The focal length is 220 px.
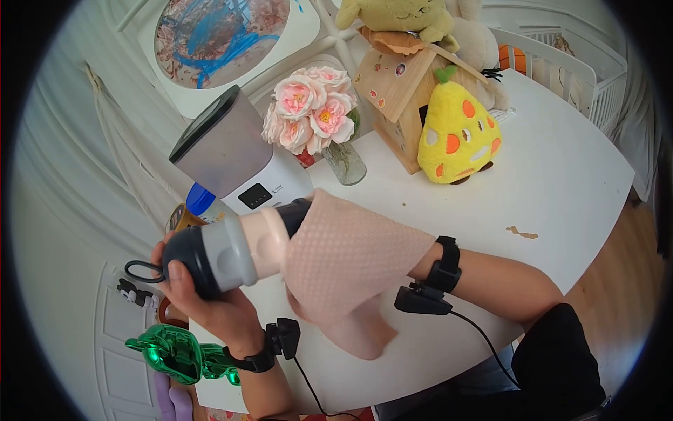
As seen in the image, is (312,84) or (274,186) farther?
(274,186)

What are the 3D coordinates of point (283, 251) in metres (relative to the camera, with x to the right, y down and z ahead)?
(-0.056, 0.043, 0.197)

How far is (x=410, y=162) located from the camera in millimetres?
452

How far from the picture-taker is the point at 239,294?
211mm

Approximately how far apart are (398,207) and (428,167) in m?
0.102

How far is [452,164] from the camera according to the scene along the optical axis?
0.341 m

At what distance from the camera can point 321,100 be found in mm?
309

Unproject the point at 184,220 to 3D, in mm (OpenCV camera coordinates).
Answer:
(-434, 41, 478)

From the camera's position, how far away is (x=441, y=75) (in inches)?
11.31

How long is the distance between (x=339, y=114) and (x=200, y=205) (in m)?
0.382

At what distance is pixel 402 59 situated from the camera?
1.026 ft

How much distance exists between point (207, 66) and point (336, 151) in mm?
430

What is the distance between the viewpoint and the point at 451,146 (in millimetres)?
327

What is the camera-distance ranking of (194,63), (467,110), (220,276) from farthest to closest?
(194,63) > (467,110) > (220,276)

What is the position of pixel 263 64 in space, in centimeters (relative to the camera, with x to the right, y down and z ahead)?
(-19.1, -34.2, 41.4)

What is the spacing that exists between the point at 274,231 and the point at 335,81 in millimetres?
250

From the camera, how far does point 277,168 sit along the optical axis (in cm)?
42.2

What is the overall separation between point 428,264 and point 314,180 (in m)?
0.423

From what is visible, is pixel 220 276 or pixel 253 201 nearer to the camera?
pixel 220 276

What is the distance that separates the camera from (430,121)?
1.115ft

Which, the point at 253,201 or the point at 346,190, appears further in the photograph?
the point at 346,190

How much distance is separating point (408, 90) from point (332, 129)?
14.3 centimetres

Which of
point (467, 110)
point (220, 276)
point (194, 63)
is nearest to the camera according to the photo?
point (220, 276)
